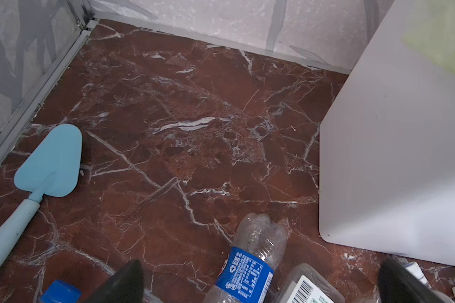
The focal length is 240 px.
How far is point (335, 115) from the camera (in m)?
0.365
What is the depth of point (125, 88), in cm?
39.9
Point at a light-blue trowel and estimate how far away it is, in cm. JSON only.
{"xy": [47, 173], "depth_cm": 30.6}
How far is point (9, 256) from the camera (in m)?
0.269
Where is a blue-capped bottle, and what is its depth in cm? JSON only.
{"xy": [233, 301], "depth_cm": 24.2}
